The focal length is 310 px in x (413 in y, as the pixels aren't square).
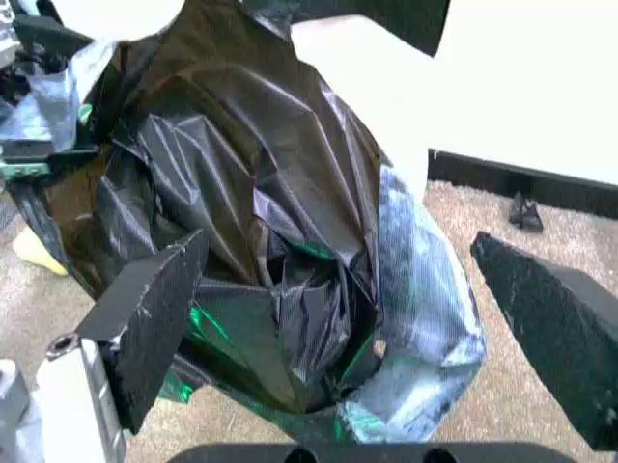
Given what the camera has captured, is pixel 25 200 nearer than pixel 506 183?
Yes

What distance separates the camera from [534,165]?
0.511 m

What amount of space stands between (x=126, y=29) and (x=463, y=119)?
0.629 metres

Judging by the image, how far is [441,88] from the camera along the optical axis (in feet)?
1.587

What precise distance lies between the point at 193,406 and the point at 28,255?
366 mm

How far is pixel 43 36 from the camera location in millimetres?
280

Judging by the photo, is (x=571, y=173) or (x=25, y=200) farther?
(x=571, y=173)

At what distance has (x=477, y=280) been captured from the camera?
48.2cm

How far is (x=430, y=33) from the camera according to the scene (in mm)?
390

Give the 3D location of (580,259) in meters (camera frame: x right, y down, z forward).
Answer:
(0.439, 0.030, 0.495)

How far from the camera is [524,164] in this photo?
514mm

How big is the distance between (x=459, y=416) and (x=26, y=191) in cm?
49.3

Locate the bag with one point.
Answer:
(261,212)

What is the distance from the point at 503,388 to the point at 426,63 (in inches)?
14.22

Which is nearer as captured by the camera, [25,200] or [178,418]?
[25,200]

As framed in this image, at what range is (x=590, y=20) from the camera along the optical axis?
1.251ft

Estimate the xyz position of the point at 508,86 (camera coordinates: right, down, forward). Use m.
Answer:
(0.295, -0.162, 0.452)

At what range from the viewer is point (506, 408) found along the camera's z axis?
402mm
